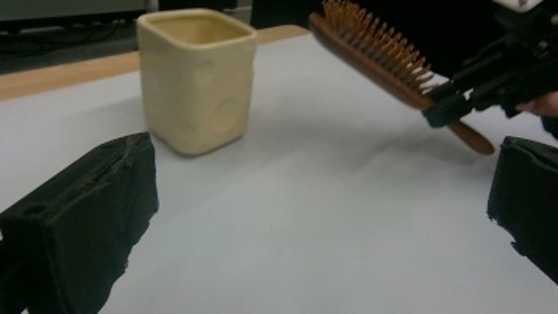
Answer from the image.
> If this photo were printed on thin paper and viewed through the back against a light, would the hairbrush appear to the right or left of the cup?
left
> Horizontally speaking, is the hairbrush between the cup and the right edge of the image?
yes
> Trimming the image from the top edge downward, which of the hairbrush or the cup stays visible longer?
the cup
